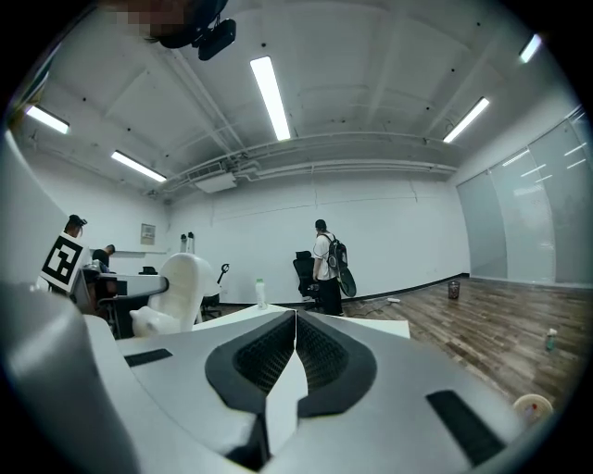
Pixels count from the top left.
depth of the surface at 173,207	129.8 inches
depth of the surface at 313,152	109.4 inches
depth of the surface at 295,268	99.7 inches
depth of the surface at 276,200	117.7 inches
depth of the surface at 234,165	100.7 inches
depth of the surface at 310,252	110.1 inches
